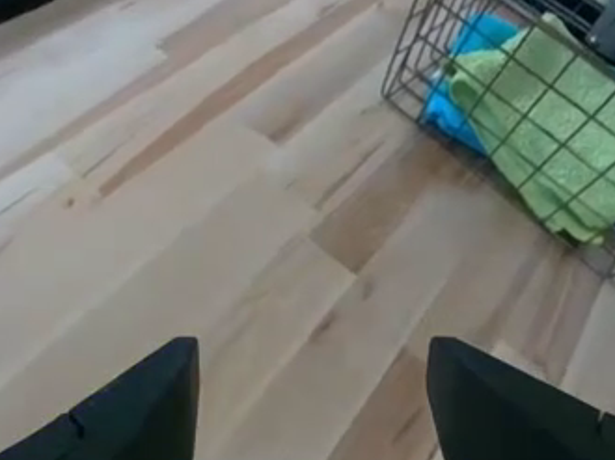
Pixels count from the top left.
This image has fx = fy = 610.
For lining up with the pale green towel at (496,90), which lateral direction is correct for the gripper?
Right.

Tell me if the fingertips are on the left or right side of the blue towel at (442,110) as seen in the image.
Left.

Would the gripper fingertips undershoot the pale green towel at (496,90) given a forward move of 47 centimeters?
No.

